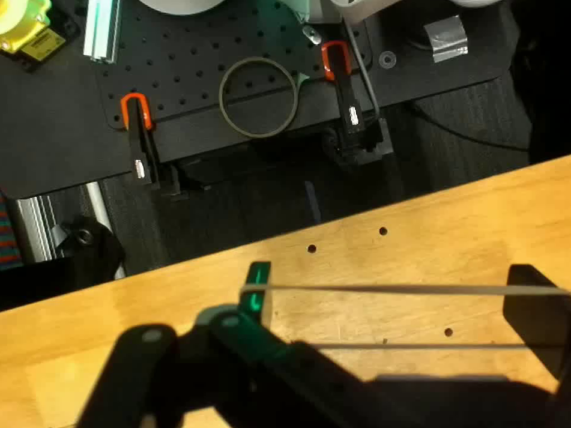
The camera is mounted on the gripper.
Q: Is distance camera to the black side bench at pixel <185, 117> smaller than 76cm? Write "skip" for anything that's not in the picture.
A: yep
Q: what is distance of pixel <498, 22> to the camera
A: Approximately 45.2cm.
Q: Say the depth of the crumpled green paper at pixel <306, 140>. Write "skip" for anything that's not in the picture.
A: skip
